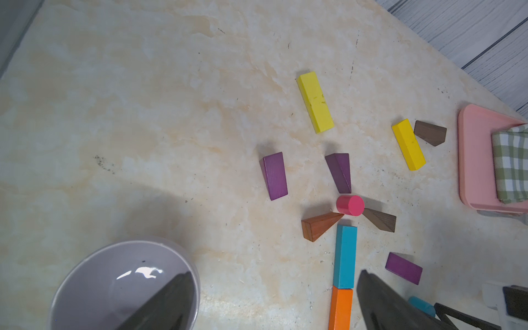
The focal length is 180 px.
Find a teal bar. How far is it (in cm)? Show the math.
Location: (347, 233)
Edges: (335, 256), (355, 257)
Apparent span = sqrt((355 - 335)^2 + (257 - 256)^2) = 20 px
Real span: about 3.2 cm
Distance from the camera = focal length * real span / apparent span = 180 * 3.2 / 20 = 28.8 cm
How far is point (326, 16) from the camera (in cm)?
33.0
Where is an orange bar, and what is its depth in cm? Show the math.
Location: (341, 294)
Edges: (330, 307), (351, 309)
Apparent span = sqrt((351 - 330)^2 + (309 - 307)^2) = 21 px
Real span: about 3.2 cm
Distance from the camera = focal length * real span / apparent span = 180 * 3.2 / 21 = 27.4 cm
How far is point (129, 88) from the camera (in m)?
0.232
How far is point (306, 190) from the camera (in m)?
0.294
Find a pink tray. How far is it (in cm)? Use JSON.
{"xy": [481, 121], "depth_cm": 43.5}
